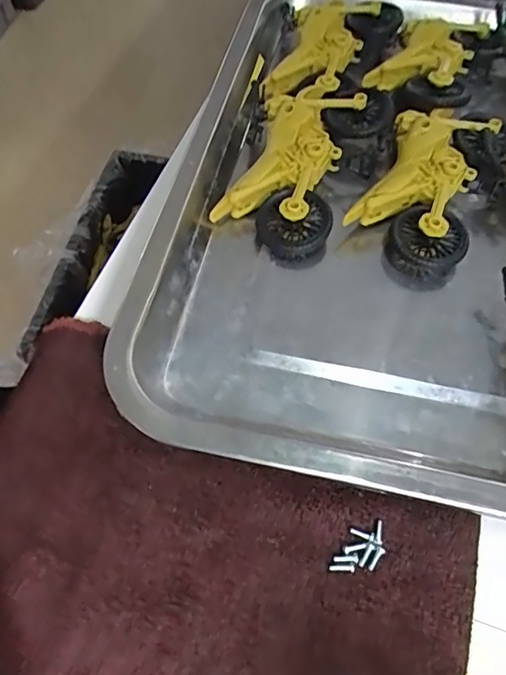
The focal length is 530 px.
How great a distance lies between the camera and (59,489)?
0.220 meters

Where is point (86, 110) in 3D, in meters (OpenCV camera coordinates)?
(-0.533, -0.726, 1.705)

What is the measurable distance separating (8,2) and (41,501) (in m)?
1.705

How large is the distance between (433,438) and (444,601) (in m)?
0.062

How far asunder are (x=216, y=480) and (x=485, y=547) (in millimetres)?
120

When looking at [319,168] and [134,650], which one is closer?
[134,650]

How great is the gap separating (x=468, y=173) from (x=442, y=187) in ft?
0.064

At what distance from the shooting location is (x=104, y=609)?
0.197 m

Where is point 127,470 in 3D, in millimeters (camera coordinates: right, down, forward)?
(-52, 55, 221)

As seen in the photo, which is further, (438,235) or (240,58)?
(240,58)

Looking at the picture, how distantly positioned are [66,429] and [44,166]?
6.069 ft

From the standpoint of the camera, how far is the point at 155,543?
8.21 inches

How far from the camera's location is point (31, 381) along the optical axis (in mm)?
246

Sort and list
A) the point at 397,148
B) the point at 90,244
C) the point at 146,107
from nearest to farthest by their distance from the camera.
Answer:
1. the point at 397,148
2. the point at 90,244
3. the point at 146,107

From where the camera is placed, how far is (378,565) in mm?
203

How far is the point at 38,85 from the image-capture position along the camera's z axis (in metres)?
1.786

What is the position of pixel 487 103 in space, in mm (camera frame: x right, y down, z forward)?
(166, -166, 378)

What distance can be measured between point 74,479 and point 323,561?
10.6 cm

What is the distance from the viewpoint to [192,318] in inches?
9.88

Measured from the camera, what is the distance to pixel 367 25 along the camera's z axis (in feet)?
1.153

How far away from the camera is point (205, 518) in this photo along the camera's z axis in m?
0.212

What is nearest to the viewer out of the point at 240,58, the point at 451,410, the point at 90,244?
the point at 451,410
